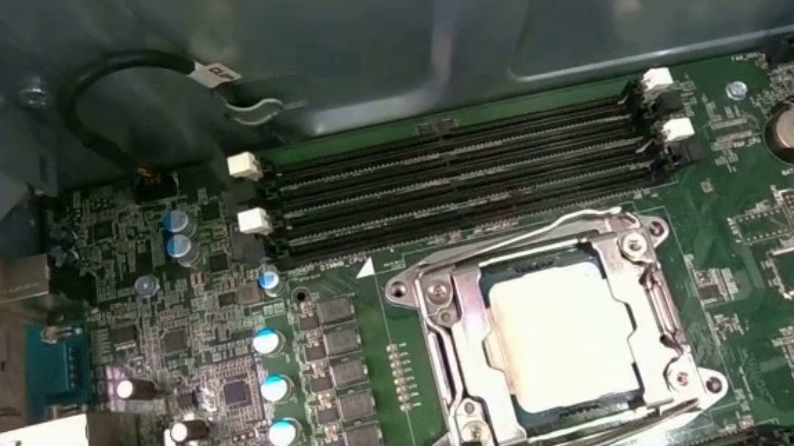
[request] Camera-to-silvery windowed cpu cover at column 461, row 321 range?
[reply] 178 mm
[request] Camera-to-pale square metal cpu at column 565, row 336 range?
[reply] 176 mm
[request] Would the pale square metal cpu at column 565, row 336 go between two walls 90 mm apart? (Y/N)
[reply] Y
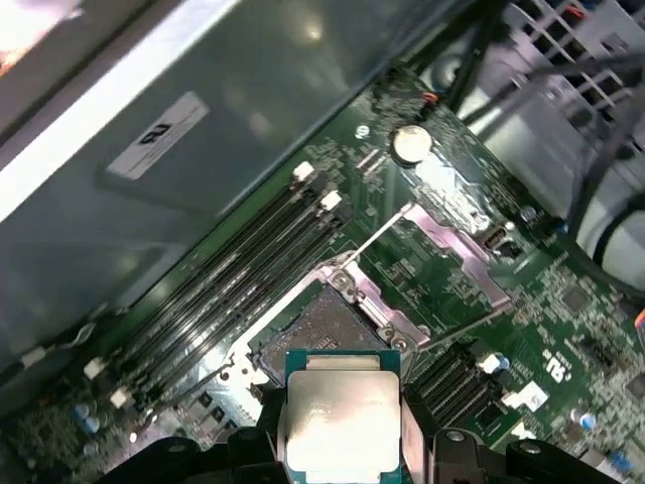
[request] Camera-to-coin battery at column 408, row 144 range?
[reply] 213 mm
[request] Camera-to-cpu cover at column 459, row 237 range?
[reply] 216 mm
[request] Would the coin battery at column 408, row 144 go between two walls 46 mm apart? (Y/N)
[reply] Y
